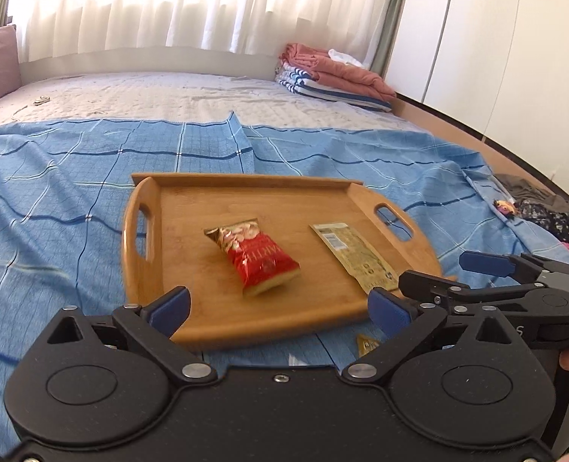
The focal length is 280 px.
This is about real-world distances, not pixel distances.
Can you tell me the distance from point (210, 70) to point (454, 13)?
51.73 inches

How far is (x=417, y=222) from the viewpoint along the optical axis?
1.375ft

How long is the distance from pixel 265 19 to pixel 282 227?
1.43m

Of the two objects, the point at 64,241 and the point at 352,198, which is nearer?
the point at 64,241

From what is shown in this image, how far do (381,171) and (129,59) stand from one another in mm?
1362

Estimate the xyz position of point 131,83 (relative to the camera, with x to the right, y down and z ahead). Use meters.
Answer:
(-0.640, -0.610, 0.932)

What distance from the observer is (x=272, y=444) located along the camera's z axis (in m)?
0.04

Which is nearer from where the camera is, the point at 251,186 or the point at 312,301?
the point at 312,301

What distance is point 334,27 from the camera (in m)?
1.37

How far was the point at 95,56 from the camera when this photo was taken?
3.296 feet

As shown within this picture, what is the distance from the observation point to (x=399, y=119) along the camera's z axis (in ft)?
4.20

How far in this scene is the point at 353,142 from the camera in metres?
0.70

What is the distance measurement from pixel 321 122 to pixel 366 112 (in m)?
0.47

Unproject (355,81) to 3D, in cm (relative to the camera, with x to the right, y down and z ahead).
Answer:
(34.8, -72.5, 120.4)

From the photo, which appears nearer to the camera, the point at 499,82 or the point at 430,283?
the point at 430,283

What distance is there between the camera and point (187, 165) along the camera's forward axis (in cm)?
43.2

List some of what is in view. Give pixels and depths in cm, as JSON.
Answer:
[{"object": "red snack bag", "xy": [260, 258], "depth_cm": 25.2}, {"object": "blanket", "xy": [56, 194], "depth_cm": 28.4}, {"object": "flat gold packet", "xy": [358, 258], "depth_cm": 32.3}, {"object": "wooden tray", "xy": [147, 270], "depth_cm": 22.4}]

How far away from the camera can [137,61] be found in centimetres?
112.5
